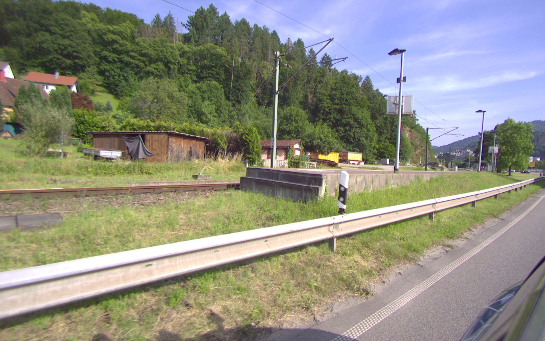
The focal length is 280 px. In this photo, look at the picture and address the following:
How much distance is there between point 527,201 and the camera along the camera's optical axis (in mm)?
13103

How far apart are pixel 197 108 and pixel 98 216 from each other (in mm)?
72295

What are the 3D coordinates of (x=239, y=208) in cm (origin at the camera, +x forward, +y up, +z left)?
(649, -90, 68)

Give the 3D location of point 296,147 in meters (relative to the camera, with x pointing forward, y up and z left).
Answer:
(30.73, 2.09, -3.04)

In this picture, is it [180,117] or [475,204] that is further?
[180,117]

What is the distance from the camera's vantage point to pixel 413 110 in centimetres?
1187

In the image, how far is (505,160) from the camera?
58401 mm

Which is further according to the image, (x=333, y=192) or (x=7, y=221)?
(x=333, y=192)

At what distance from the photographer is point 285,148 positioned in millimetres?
29861

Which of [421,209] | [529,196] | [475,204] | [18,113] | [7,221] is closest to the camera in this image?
[7,221]

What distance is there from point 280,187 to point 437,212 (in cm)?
427

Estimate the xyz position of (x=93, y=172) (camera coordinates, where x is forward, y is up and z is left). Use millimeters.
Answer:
(12744, -222, 7942)

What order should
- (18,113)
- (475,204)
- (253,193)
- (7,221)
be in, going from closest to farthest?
(7,221) < (253,193) < (475,204) < (18,113)

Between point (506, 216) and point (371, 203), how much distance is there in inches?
210

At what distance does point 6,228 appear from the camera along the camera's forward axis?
3.69 m

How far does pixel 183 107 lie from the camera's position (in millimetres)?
67081

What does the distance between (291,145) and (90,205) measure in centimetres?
2454

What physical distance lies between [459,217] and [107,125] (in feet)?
108

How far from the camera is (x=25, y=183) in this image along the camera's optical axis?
9566 mm

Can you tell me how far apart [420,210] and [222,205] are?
435 cm

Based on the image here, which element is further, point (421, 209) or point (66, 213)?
point (421, 209)

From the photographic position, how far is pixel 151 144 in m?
21.5

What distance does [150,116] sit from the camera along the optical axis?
63368mm
